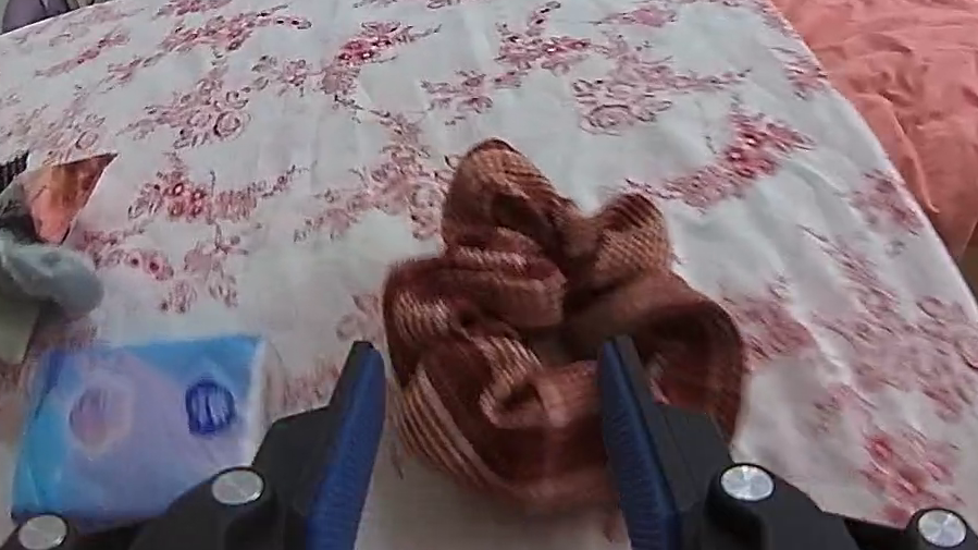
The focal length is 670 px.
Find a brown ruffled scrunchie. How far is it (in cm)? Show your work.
Location: (499, 322)
Edges: (389, 276), (737, 412)
Size in the image = sqrt((737 - 389)^2 + (412 - 276)^2) = 374 px
Actual size ≈ 8.5 cm
Distance from the camera = focal length * actual size / size in the image = 670 * 8.5 / 374 = 15.2 cm
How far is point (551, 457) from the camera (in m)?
0.128
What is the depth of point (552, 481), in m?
0.128
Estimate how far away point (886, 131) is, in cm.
58.1
